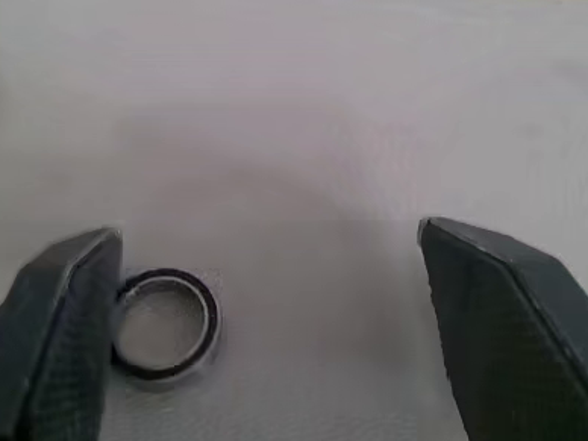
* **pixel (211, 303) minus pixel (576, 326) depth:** 0.03 m.
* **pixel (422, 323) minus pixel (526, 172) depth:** -0.02 m.
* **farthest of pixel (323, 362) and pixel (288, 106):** Pixel (288, 106).
